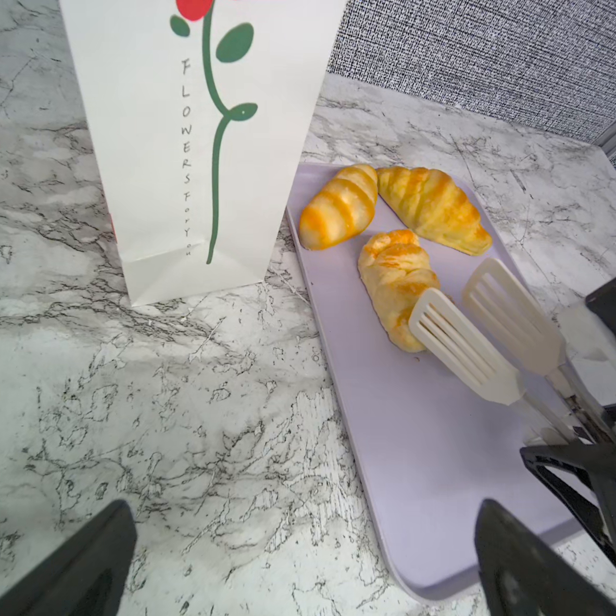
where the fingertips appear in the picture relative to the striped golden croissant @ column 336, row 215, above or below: Below
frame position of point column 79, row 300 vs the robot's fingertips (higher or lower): Higher
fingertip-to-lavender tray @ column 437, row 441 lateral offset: Right: 116 millimetres
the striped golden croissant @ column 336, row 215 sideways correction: Right: 38 millimetres
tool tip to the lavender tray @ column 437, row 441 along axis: 155 millimetres
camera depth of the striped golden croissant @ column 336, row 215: 330 millimetres
